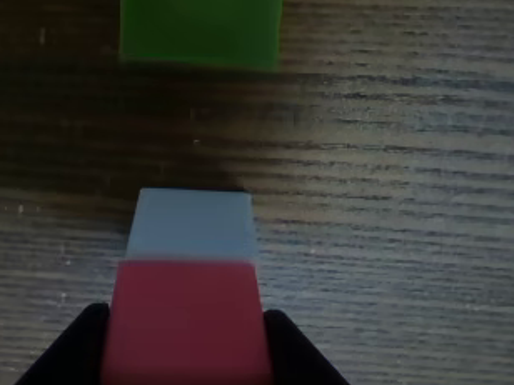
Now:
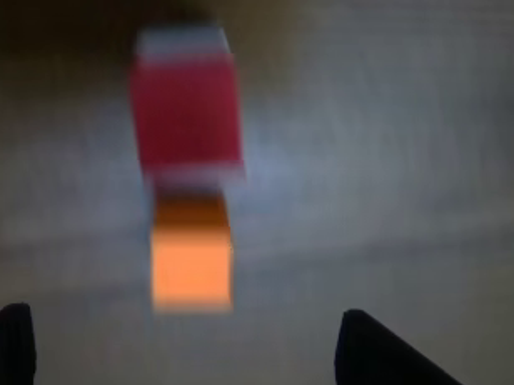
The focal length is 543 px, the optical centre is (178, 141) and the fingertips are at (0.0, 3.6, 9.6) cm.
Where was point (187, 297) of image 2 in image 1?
out of view
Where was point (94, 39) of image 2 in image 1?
[89, 187]
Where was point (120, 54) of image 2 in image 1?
[125, 205]
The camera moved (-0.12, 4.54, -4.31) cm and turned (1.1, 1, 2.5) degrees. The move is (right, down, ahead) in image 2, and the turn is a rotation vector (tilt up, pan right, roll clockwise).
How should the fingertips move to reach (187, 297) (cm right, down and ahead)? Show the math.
Match in image 1: out of view, so can't triangulate
Estimated depth ≈ 16.8 cm
Right of the camera = (x - centre x) · depth / focal length = (187 - 178) · 16.8 / 543 = 0.3 cm
Down from the camera = (y - centre y) · depth / focal length = (297 - 141) · 16.8 / 543 = 4.8 cm
Offset = (right, down, depth) - fingertips = (0.3, 4.8, 16.8) - (0.0, 3.6, 9.6) = (0.3, 1.2, 7.2) cm
Is that point where the fingertips would close? no
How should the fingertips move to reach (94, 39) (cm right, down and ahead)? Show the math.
Match in image 1: (89, 187)
Lens distortion: small
Corrected for the turn = (89, 187) rotated by (-1.1, -1, -2.5) degrees = (81, 202)
Disparity in y = 202 - 39 = 163 px
Pixels from centre = 202 - 141 = 61 px
Depth = (focal length · move down - pixels from centre · move ahead) / disparity = (543 · 4.54 - 61 · (-4.31)) / 163 = (2465.22 - (-262.91)) / 163 = 2728.13 / 163 = 16.7 cm
Right of the camera = (x - centre x) · depth / focal length = (94 - 178) · 16.7 / 543 = -2.6 cm
Down from the camera = (y - centre y) · depth / focal length = (39 - 141) · 16.7 / 543 = -3.1 cm
Offset = (right, down, depth) - fingertips = (-2.6, -3.1, 16.7) - (0.0, 3.6, 9.6) = (-2.6, -6.7, 7.1) cm
Is that point where the fingertips would close? no
